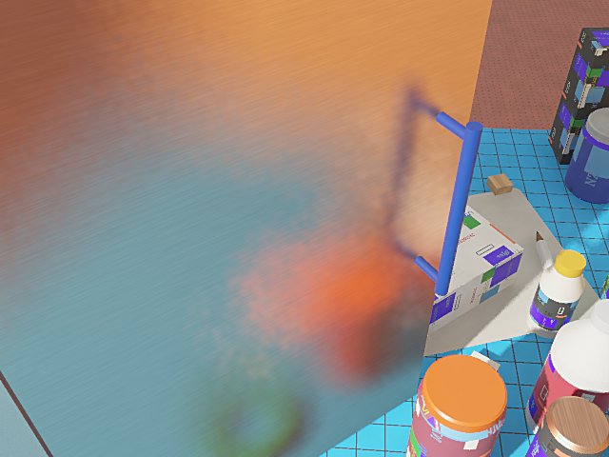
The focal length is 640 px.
Judging from the image, how far is the box @ (581, 91) from pixel (224, 438), in millimeters? -> approximately 693 mm
Quick one: depth of the bottle @ (557, 294), in millimeters? -> approximately 707 mm
Tell me the distance between the camera and the jar @ (458, 409). Use millimeters. -> approximately 537 mm
How much distance separates the camera from the box @ (581, 91), in millimeters? -> approximately 903 mm
Quick one: depth of the block @ (500, 184), in millimeters? -> approximately 937 mm
Please report the distance between the lens and pixel (469, 346). Use millimeters. -> approximately 752 mm
